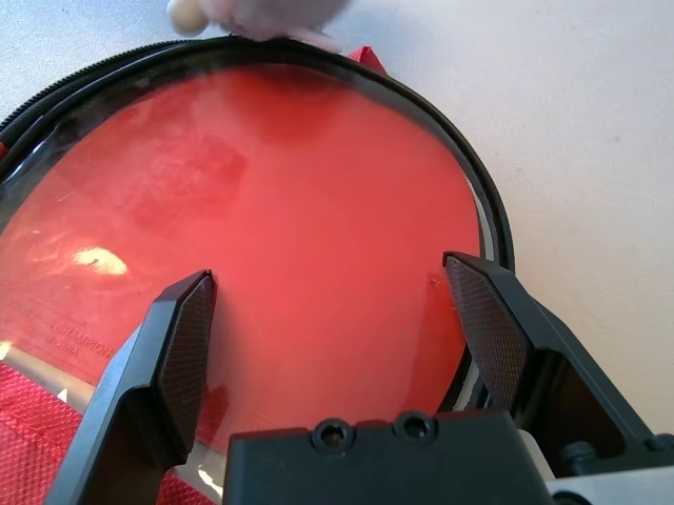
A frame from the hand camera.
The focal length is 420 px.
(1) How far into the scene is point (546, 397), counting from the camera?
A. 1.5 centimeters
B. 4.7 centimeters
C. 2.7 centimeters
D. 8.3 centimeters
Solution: D.
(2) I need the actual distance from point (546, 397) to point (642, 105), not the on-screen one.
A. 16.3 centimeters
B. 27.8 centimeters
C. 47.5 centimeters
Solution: A.
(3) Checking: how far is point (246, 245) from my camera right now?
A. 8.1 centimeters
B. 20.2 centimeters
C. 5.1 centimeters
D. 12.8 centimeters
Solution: D.
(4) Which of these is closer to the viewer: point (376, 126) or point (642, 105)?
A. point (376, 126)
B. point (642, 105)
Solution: A.
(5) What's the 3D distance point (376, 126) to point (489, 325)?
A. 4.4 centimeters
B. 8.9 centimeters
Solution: B.
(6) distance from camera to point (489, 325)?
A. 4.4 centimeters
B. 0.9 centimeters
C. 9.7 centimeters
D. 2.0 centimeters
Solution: C.
